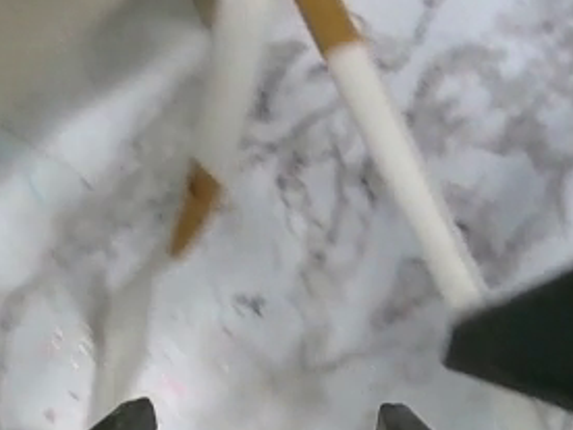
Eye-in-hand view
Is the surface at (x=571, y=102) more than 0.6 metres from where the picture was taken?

no

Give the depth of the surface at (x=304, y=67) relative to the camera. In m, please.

0.286 metres

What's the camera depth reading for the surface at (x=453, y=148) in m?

0.313 metres

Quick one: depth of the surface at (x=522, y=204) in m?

0.326 metres

